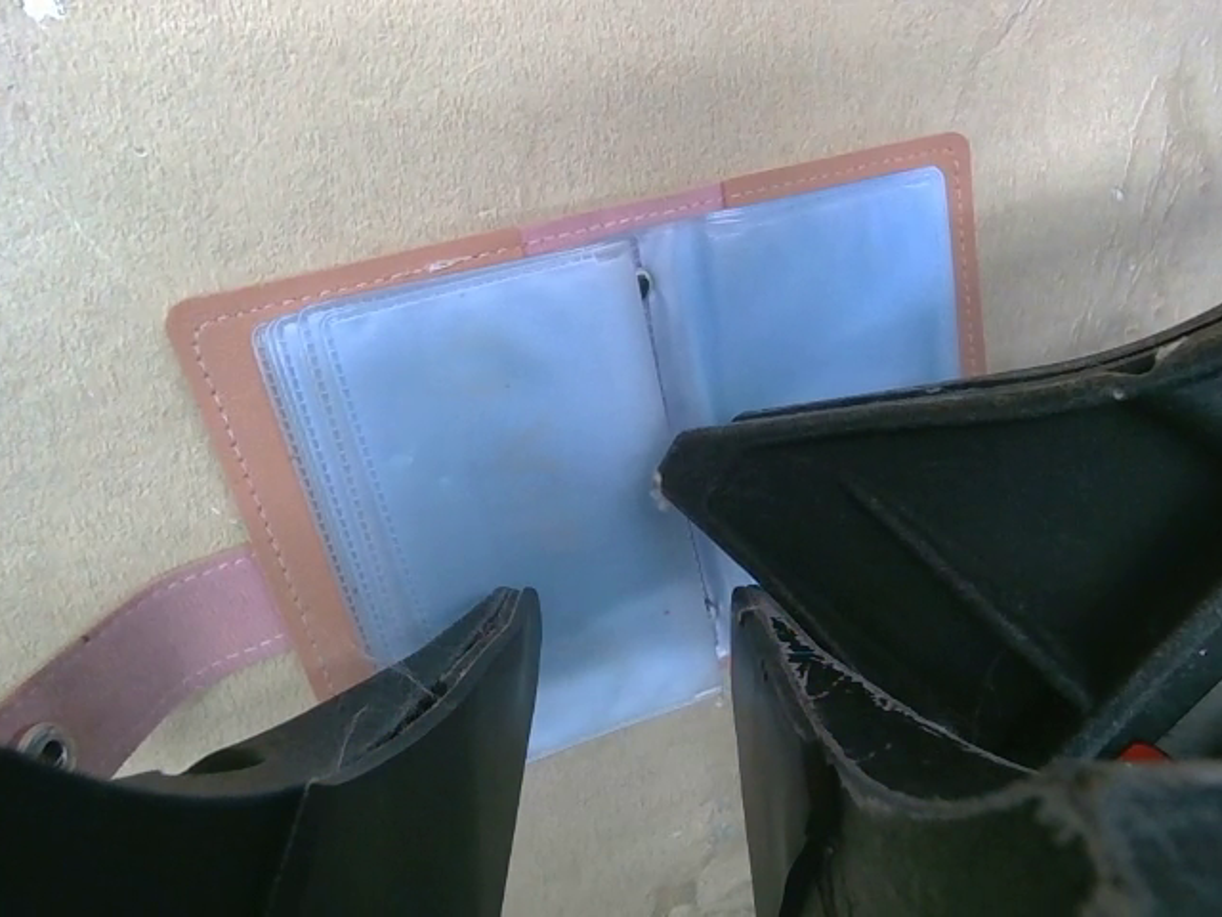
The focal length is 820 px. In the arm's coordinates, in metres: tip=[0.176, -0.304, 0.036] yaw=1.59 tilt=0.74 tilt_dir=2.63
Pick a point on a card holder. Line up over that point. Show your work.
Card holder: pixel (579, 440)
Spot straight below the gripper: (586, 563)
Offset right in the picture ≈ -0.002 m
Offset up in the picture ≈ 0.026 m
Picture right, in the arm's axes = (cos(yaw), sin(yaw)) = (cos(1.59), sin(1.59)) = (-0.019, 1.000)
Picture up, in the arm's axes = (-sin(yaw), cos(yaw)) = (-1.000, -0.019)
Move = offset right × picture right + offset up × picture up = -0.002 × (-0.019, 1.000) + 0.026 × (-1.000, -0.019) = (-0.026, -0.002) m
Goal = tip + move = (0.176, -0.304) + (-0.026, -0.002) = (0.150, -0.306) m
Distance to move = √((-0.026)² + (-0.002)²) = 0.026 m
Lined up before moving (within 0.02 m)? 0.026 ≥ 0.02, so no
